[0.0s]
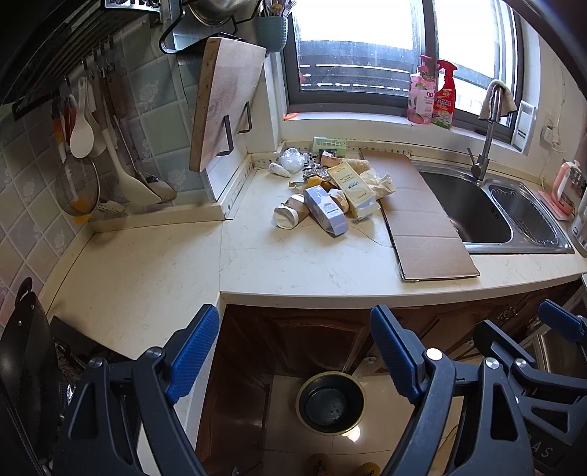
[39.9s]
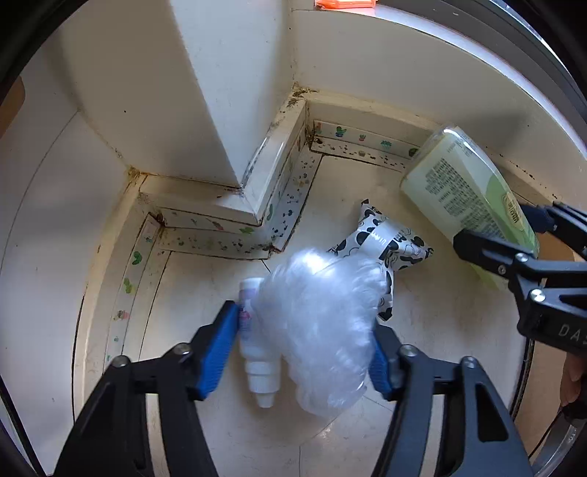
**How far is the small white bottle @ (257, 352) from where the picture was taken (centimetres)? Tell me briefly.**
That's 9.9 centimetres.

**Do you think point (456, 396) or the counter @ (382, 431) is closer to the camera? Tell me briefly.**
That's point (456, 396).

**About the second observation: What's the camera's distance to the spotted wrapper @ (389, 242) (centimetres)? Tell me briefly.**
11.2 centimetres or so.

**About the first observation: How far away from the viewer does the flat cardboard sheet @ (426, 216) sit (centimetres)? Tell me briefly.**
Its depth is about 42.6 centimetres.

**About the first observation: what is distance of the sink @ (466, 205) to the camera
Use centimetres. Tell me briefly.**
That's 61.8 centimetres.

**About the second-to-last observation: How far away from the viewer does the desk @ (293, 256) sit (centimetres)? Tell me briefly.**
Maybe 39.3 centimetres.

